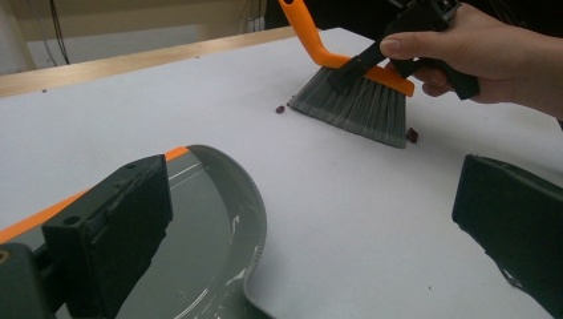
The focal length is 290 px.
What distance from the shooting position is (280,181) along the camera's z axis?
26.3 cm

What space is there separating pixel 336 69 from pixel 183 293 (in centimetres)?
26.8

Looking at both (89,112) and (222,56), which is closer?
(89,112)

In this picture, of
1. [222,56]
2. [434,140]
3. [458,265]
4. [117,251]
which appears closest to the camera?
[117,251]

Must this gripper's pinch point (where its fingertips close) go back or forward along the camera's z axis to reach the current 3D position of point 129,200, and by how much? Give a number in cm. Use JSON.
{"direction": "back", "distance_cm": 4.4}

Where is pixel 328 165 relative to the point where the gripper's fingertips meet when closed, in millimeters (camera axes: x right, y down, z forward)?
(37, 4, 178)

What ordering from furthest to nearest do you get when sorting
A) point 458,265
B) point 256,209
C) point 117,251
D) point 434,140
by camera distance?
point 434,140
point 458,265
point 256,209
point 117,251

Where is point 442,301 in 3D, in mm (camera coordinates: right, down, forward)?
(110, 97, 195)

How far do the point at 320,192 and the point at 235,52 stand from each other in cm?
32.6

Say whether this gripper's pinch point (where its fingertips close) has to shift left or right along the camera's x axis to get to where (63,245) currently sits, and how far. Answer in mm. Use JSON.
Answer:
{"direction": "left", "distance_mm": 51}

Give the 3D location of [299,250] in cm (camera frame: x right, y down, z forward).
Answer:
(1.3, 6.7, 21.1)

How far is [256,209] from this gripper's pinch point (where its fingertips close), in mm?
94

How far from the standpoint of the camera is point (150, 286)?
0.176m

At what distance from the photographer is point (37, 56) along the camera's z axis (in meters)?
1.236

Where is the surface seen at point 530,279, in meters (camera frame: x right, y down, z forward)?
(0.060, 0.029, 0.069)

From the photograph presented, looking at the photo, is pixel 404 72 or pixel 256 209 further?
pixel 404 72

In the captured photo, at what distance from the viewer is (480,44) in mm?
250

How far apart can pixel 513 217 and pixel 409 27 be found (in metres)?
0.249

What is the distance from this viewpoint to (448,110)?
0.422 meters

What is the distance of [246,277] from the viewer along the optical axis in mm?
154

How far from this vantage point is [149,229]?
0.249 ft

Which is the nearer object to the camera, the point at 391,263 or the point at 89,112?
the point at 391,263

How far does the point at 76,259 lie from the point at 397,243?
22.2cm

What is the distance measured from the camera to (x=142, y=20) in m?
1.419

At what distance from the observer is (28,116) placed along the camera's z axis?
0.284 m

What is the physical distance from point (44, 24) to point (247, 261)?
1.530 m

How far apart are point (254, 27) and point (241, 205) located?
1.840 meters
